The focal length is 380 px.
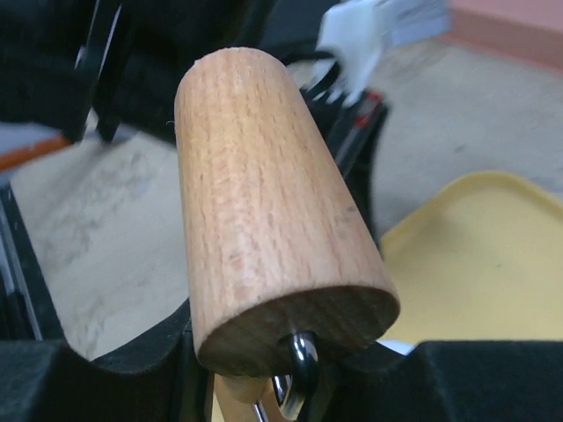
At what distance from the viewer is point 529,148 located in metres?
0.302

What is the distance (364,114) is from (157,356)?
0.557 feet

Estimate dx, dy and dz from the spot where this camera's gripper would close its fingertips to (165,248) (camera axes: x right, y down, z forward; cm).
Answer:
(-10.4, 0.9, 22.4)

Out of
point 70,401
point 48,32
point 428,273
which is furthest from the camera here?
point 428,273

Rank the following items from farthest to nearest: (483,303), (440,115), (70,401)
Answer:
1. (440,115)
2. (483,303)
3. (70,401)

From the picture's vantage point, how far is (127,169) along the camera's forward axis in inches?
18.05

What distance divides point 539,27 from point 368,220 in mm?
215

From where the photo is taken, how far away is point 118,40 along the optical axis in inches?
6.31

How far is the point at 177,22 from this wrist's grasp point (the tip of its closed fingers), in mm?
111

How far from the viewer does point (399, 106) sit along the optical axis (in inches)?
14.41

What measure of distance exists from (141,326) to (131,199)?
0.516ft

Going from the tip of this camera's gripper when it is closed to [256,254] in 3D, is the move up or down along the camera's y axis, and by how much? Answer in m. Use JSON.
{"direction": "up", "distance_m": 0.022}

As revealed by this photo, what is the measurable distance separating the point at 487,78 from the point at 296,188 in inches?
14.05

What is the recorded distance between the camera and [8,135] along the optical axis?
0.548 m

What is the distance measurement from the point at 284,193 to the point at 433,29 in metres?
0.184

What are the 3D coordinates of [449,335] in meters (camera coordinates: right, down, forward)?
(0.108, 0.080, 0.251)

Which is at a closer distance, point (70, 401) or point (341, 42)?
point (70, 401)

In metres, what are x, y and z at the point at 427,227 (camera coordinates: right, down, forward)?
(0.109, 0.012, 0.295)

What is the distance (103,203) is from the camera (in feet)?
1.442

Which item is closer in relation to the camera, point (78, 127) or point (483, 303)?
point (78, 127)

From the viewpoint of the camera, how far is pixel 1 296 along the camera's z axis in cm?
40.2

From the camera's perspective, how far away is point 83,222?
17.09 inches

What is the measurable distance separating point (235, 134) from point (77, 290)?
15.13 inches

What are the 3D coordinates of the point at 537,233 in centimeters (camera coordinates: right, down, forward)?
(17.2, 1.5, 26.7)

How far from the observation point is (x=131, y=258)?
0.380 m

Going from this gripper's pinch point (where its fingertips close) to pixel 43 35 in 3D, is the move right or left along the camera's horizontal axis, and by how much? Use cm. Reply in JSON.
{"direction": "left", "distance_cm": 8.1}
